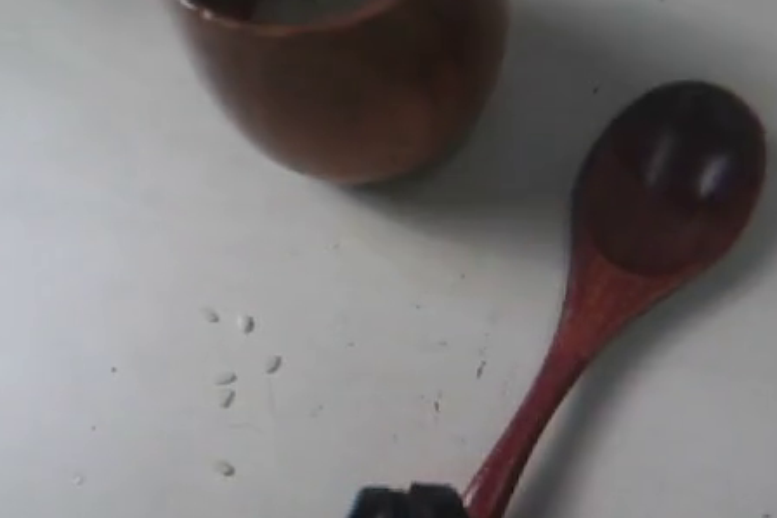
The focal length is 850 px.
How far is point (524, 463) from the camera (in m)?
0.20
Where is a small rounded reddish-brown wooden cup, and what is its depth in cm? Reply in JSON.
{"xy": [359, 96], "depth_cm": 16.9}
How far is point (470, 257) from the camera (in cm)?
21.9
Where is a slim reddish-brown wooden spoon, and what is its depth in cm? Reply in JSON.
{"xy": [668, 186], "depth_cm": 20.1}
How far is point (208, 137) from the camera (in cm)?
23.8
